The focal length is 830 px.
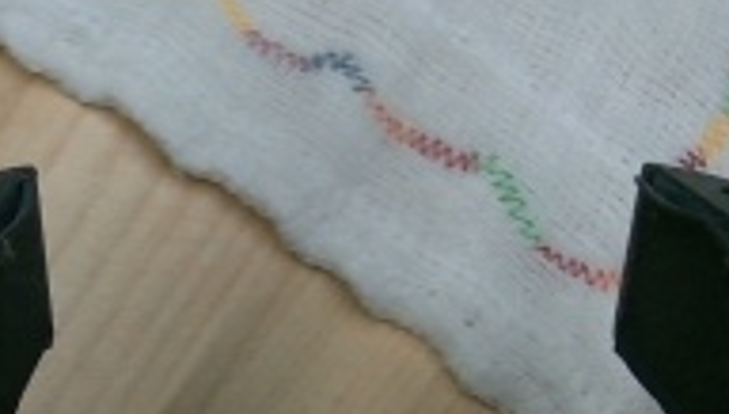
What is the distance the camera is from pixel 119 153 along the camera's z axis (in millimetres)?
142

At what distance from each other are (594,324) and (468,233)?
0.025m

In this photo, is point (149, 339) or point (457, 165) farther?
point (457, 165)

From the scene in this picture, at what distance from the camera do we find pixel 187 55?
0.153 m

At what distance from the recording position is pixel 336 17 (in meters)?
0.162

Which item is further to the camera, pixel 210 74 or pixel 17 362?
pixel 210 74

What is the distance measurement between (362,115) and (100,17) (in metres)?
0.054

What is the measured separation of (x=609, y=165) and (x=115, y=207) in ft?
0.287

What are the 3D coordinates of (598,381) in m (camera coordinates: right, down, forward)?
(0.037, 0.028, 0.134)

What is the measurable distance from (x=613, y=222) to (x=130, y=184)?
0.275 ft

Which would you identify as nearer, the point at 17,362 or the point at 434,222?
the point at 17,362

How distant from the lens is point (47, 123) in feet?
0.469

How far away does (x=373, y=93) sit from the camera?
0.506 feet

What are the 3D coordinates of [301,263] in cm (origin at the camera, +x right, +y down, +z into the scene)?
(-1.1, 1.0, 13.7)

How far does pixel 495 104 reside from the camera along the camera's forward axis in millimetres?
156

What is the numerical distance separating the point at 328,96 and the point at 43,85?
52 mm

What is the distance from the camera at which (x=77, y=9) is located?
0.508ft

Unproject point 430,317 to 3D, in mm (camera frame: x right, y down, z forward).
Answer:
(10, 18, 135)

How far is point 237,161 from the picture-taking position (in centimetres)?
14.4

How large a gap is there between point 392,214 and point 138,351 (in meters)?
0.048

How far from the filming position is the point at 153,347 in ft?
0.416

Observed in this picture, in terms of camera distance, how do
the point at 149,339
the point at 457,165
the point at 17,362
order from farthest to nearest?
1. the point at 457,165
2. the point at 149,339
3. the point at 17,362

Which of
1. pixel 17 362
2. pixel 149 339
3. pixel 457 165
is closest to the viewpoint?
pixel 17 362
